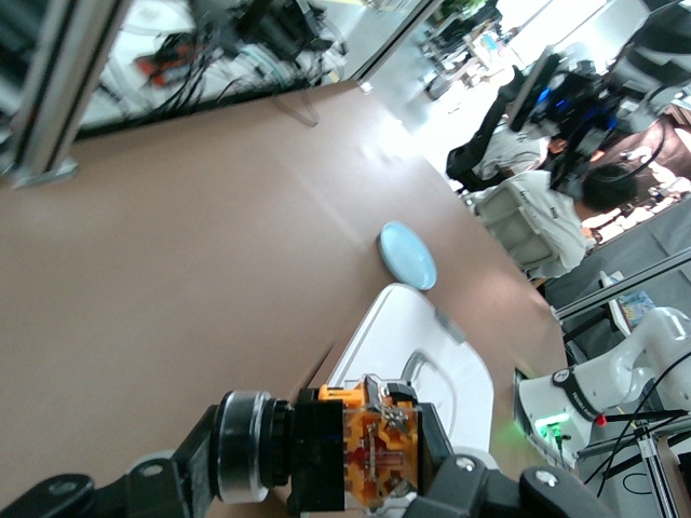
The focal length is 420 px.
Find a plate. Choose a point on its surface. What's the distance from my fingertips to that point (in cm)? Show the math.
Where the fingertips would meet: pixel (322, 421), depth ≈ 16.4 cm
Plate: pixel (406, 256), depth ≈ 98.7 cm
Ahead = object depth − fingertip depth = 98.7 − 16.4 = 82.3 cm
Right of the fingertips ≈ 14.6 cm
Down from the fingertips ≈ -8.0 cm
Distance = √(ahead² + right² + down²) = √(82.3² + 14.6² + (-8.0)²) = 84.0 cm
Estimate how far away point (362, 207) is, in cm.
101.1
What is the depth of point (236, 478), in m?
0.130
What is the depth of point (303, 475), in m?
0.128
